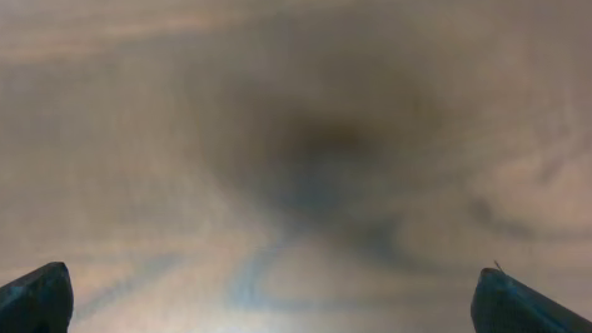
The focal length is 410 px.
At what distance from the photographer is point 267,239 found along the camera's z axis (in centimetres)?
27.9

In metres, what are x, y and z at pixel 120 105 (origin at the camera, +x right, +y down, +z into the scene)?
(-0.138, -0.048, 0.309)

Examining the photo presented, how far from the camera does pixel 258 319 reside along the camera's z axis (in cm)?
26.4

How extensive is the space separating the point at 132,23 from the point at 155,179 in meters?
0.142

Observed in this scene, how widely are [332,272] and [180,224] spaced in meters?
0.109

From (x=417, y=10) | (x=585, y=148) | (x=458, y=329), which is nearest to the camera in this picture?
(x=458, y=329)

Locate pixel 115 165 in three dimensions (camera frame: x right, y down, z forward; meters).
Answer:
(-0.134, 0.000, 0.295)

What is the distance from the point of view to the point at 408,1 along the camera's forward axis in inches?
13.23

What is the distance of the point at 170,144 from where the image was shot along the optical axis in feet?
0.983

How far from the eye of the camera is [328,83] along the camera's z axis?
314 mm

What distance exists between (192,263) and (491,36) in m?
0.286

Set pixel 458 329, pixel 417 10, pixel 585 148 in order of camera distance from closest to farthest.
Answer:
pixel 458 329 < pixel 585 148 < pixel 417 10

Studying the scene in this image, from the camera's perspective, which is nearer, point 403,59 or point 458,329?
point 458,329

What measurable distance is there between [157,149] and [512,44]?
0.287m

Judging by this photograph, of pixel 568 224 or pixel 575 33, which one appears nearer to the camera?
pixel 568 224

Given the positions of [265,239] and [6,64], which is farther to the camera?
[6,64]

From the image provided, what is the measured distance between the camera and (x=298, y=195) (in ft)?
0.945

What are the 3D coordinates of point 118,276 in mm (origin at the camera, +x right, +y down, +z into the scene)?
(-121, 75, 272)

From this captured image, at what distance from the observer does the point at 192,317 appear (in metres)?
0.265

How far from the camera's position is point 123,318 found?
10.41 inches

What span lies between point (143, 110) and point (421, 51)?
222 mm

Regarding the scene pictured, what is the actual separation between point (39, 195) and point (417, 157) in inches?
10.91

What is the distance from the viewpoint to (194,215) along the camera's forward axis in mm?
284
